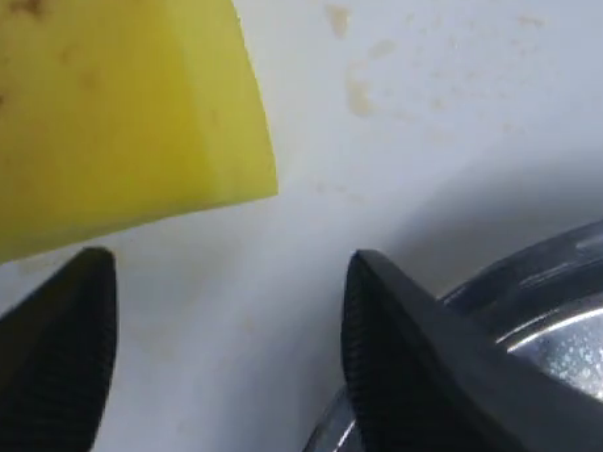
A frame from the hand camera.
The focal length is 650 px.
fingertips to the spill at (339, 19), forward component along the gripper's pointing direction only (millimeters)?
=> 92
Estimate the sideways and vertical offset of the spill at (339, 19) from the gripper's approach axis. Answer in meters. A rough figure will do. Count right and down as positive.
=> +0.03, -0.04
